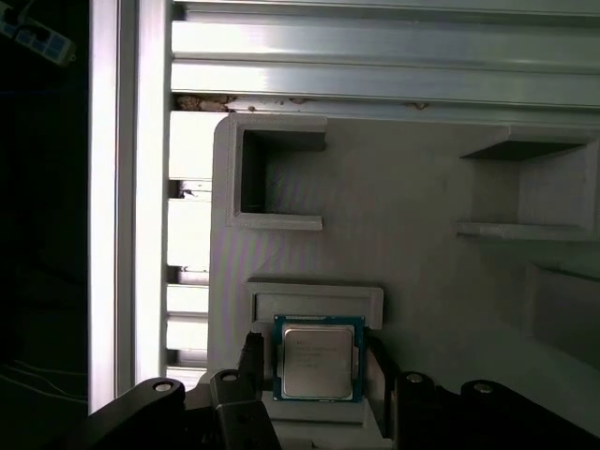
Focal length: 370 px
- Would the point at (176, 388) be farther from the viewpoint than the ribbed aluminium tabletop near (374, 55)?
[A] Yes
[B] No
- B
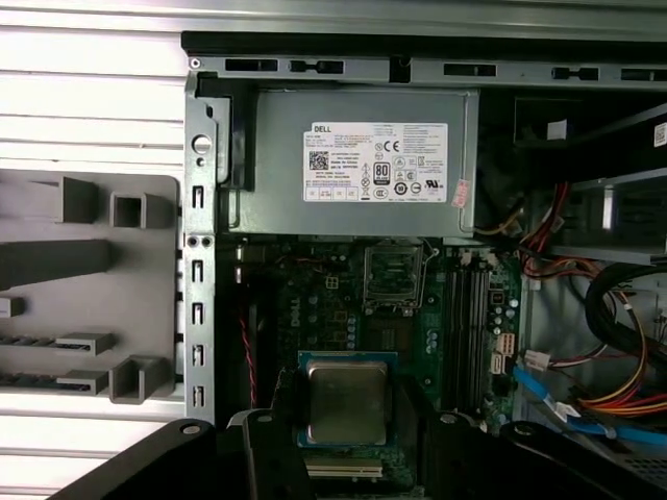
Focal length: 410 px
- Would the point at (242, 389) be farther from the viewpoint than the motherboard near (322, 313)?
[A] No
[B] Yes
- A
